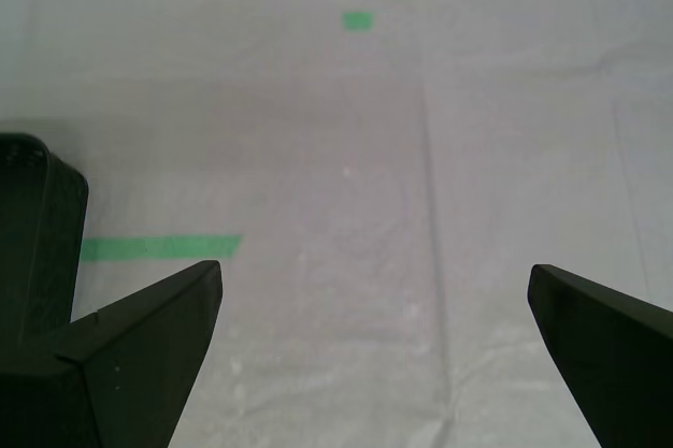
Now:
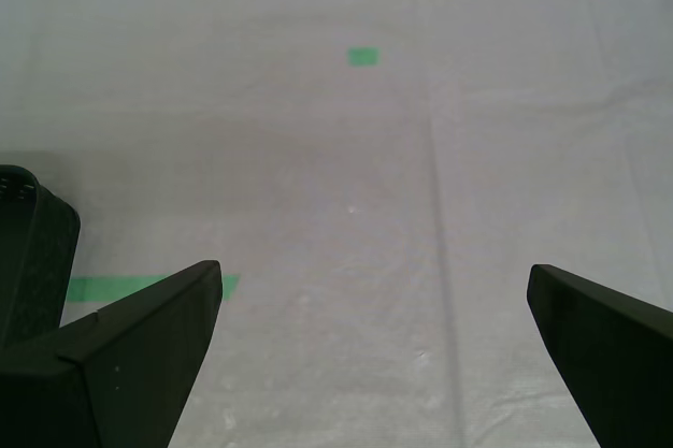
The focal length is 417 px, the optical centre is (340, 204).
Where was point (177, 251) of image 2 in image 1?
[182, 213]
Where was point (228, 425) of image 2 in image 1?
[235, 370]
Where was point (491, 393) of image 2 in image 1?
[475, 340]
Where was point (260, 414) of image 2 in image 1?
[264, 360]
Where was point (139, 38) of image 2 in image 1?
[135, 3]
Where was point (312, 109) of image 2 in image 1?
[308, 74]
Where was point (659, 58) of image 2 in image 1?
[651, 20]
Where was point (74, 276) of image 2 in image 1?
[86, 237]
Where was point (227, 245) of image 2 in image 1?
[229, 207]
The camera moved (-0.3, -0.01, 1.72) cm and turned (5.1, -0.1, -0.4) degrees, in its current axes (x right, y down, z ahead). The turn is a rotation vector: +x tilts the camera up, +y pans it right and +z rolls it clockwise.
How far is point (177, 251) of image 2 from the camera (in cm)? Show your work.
Same point in image 1: (182, 213)
Lens distortion: small
With the camera's turn undone = (182, 213) rotated by (-5.1, 0.1, 0.4) degrees = (182, 249)
Parallax in x = 182 − 177 = 5 px, too small to triangulate
Depth by eye ≈ 32.6 cm
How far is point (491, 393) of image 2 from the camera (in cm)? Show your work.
Same point in image 1: (475, 340)
Lens distortion: small
With the camera's turn undone = (475, 340) rotated by (-5.1, 0.1, 0.4) degrees = (479, 383)
Parallax in x = 479 − 491 = -12 px
Pixels from centre = 479 − 340 = 139 px
Depth = (focal length × move right − pixels from centre × move ahead) ÷ parallax = (417 × (-0.3) − 139 × 1.72) ÷ (-12) = (-125.1 − 239.08) ÷ (-12) = -364.18 ÷ (-12) = 30.3 cm
